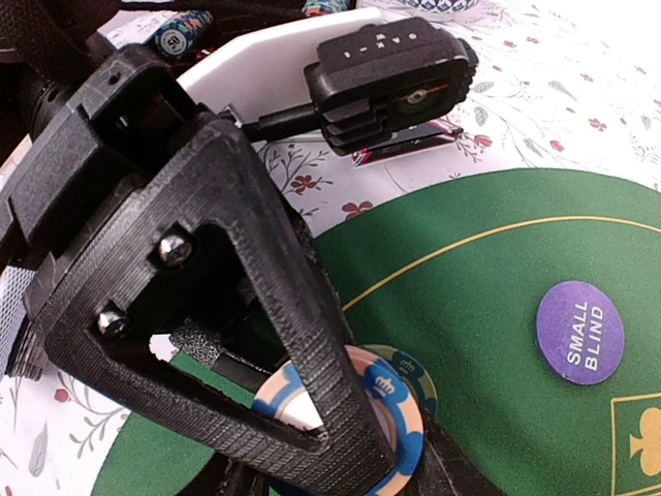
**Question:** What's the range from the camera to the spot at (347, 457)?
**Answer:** 2.4 in

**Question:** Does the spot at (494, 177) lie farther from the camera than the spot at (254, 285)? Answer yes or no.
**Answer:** yes

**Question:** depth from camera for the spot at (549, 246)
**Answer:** 5.8 in

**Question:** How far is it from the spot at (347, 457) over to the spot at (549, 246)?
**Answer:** 5.4 in

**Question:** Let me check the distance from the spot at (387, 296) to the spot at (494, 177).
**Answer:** 3.6 in

